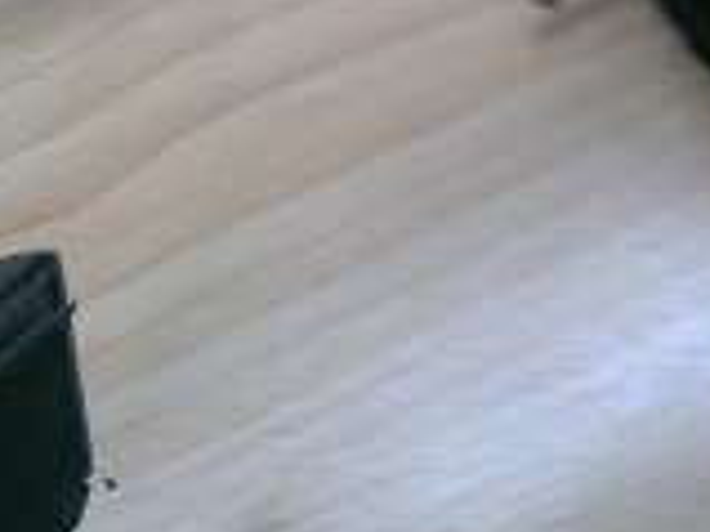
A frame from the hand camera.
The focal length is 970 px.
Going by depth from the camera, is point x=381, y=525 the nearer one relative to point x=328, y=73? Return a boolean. true
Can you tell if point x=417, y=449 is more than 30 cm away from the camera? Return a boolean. false
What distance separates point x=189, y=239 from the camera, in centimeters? 14.6
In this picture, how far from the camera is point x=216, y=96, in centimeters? 15.7
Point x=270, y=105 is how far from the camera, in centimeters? 15.5
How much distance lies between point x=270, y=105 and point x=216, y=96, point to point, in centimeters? 0.9
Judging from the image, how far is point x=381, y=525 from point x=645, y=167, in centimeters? 6.3
